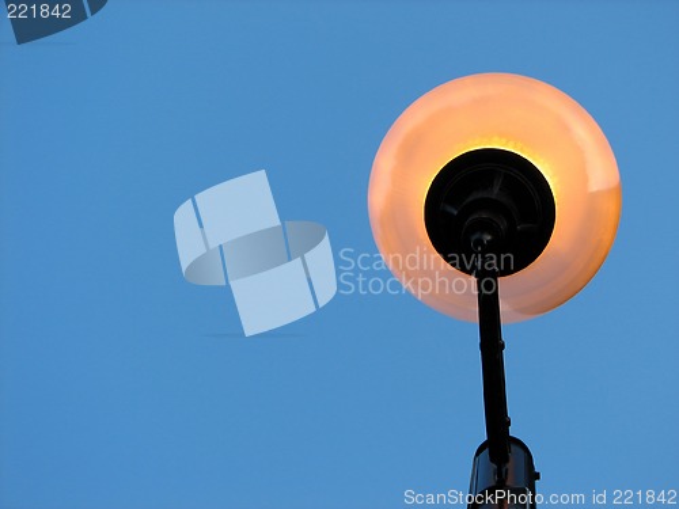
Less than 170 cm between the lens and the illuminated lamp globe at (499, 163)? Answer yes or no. No
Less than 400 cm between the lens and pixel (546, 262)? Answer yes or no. Yes
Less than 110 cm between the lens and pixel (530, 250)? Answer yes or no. No
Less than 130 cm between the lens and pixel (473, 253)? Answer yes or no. No
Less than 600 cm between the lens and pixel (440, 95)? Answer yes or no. Yes
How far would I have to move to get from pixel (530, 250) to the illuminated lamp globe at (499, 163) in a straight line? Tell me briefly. Pixel (530, 250) and the illuminated lamp globe at (499, 163) are 6.6 in apart.
